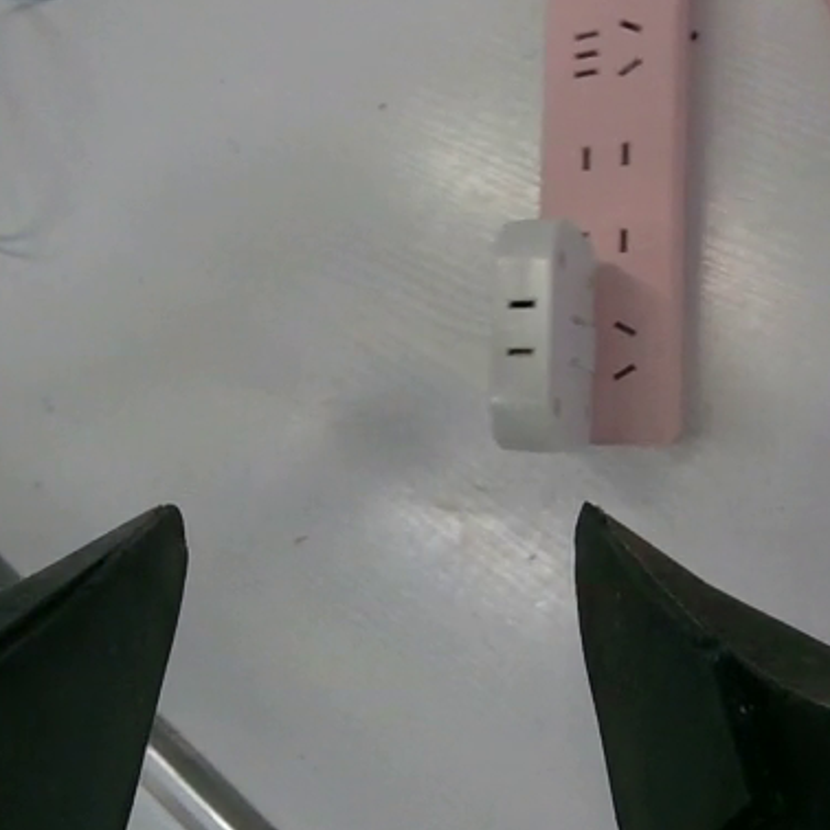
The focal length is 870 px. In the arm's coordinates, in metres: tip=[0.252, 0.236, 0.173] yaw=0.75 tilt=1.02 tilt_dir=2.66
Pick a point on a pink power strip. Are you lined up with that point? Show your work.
Pink power strip: pixel (631, 163)
Spot straight below the gripper: (627, 502)
Gap right in the image ≈ 0.010 m
Gap up in the image ≈ 0.109 m
Image right, in the arm's axes = (cos(yaw), sin(yaw)) = (cos(0.75), sin(0.75)) = (0.732, 0.682)
Image up, in the arm's axes = (-sin(yaw), cos(yaw)) = (-0.682, 0.732)
Move = gap right × image right + gap up × image up = 0.010 × (0.732, 0.682) + 0.109 × (-0.682, 0.732) = (-0.067, 0.087) m
Goal = tip + move = (0.252, 0.236) + (-0.067, 0.087) = (0.185, 0.323) m
Length of the move = √((-0.067)² + 0.087²) = 0.110 m
Lined up (within 0.02 m)? 0.110 ≥ 0.02, so no
